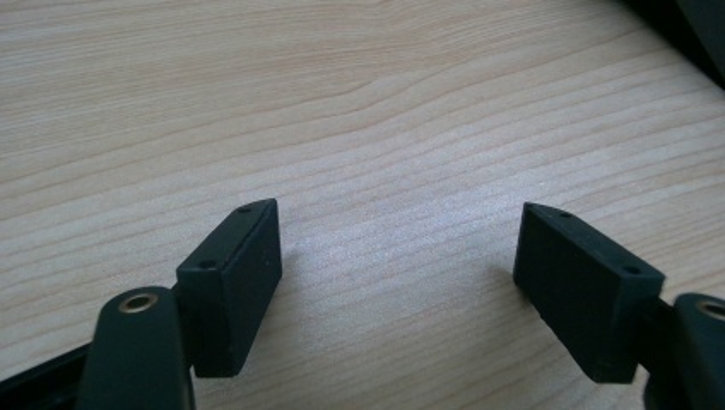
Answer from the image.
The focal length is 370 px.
Operator: How much is the distance from the surface at <571, 325> to the surface at <375, 139>, in inches? Say it as you would aloud.
Robot: three inches
Operator: Seen from the camera, which is farther off, the surface at <375, 139> or the surface at <571, 325>?
Robot: the surface at <375, 139>
Operator: Compute the depth of the surface at <115, 200> in camera coordinates. In inches, please. Say it as you would aloud.
Robot: five inches
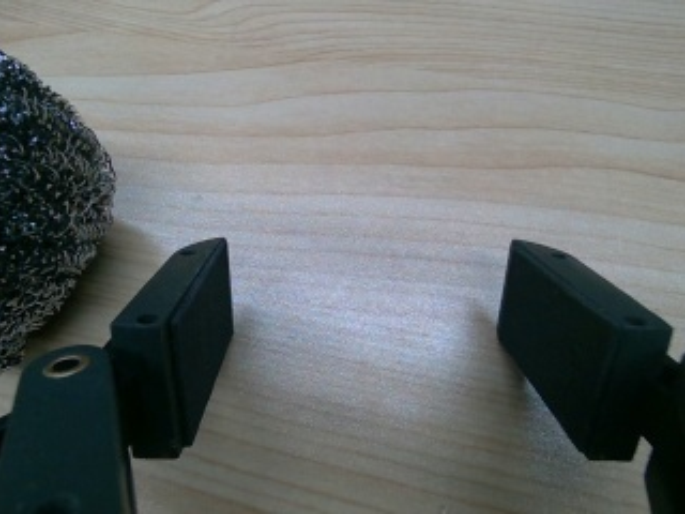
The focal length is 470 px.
Operator: How much is the distance from the surface at <232, 24> to the surface at <551, 373>, in inches? Say it as you would aloud.
Robot: six inches
Operator: Seen from the camera, which is farther off, the surface at <311, 283> or the surface at <232, 24>?
Robot: the surface at <232, 24>
Operator: Compute the depth of the surface at <183, 422> in camera coordinates. In inches, please. Say it as you would aloud.
Robot: three inches
